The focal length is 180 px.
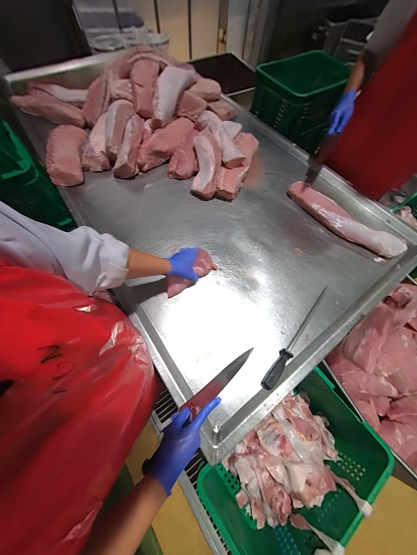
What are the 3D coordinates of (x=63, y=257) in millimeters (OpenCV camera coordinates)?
(-245, -34, 311)

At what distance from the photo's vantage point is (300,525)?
57.5 cm

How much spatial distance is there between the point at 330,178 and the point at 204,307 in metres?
0.906

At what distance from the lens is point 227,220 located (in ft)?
2.664

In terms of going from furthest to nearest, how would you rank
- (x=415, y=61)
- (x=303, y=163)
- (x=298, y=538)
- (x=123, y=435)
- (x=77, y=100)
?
(x=77, y=100), (x=303, y=163), (x=415, y=61), (x=298, y=538), (x=123, y=435)

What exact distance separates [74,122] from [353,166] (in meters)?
1.484

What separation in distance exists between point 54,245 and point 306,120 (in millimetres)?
1391

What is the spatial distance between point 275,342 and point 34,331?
58.9 cm

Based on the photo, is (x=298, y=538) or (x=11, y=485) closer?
(x=11, y=485)

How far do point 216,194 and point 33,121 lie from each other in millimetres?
1189

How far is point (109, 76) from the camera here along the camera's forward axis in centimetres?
94.2

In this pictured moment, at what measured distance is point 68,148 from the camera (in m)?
0.867

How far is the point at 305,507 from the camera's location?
60.2 cm

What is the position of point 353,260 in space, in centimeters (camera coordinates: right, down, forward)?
(58.5, -7.0, 74.3)

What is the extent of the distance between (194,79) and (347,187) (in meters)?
1.039

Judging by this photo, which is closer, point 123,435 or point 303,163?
point 123,435

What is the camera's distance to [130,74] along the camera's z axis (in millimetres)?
976

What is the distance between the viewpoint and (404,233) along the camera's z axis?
0.798m

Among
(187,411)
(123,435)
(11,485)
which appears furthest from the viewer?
(187,411)

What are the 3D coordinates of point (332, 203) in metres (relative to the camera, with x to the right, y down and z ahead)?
(0.556, -0.334, 0.823)

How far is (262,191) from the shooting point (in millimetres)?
897

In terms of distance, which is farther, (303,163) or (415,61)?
(303,163)

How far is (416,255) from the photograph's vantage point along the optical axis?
73.6 cm
